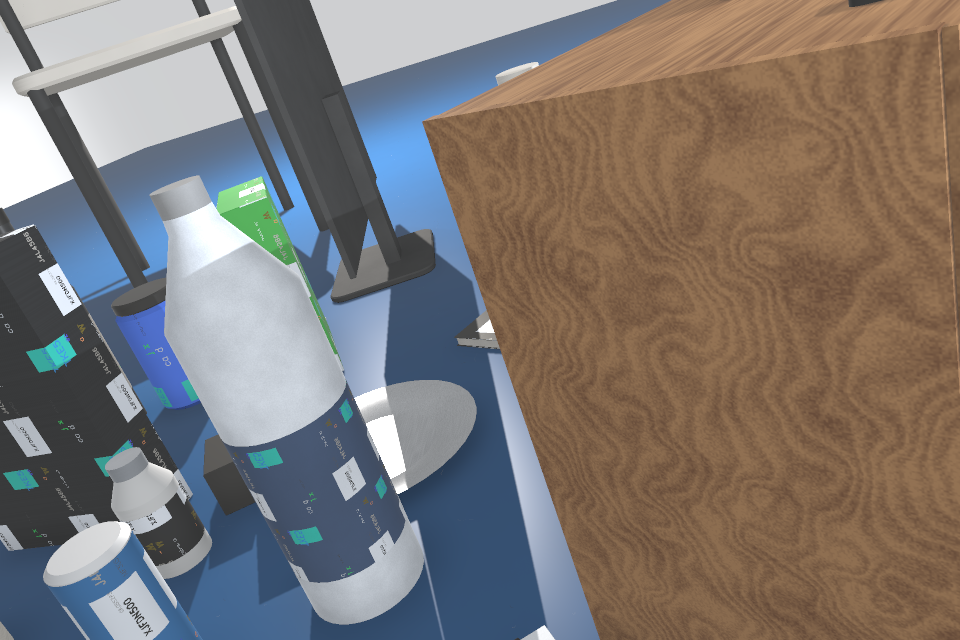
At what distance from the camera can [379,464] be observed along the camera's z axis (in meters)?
0.515

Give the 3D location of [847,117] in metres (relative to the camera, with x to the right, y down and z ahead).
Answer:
(0.099, -0.054, 0.200)

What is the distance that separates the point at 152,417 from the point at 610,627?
0.741 meters

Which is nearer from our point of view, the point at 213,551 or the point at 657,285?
the point at 657,285

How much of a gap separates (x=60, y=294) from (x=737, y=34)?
598 millimetres

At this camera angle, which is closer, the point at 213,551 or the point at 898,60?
the point at 898,60

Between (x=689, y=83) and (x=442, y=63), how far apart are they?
14.804 feet

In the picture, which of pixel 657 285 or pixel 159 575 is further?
pixel 159 575

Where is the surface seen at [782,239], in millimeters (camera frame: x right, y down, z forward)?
(93, -25, 230)

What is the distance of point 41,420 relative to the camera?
0.663 meters

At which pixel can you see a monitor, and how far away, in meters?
[331,149], 1.050 meters

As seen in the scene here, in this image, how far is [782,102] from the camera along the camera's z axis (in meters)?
0.210

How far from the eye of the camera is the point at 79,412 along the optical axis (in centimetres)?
64.8

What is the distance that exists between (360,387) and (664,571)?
1.786 ft

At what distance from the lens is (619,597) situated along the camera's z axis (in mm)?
393

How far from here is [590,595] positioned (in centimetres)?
41.1

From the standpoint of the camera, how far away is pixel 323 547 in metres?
0.490

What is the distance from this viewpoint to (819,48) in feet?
0.652
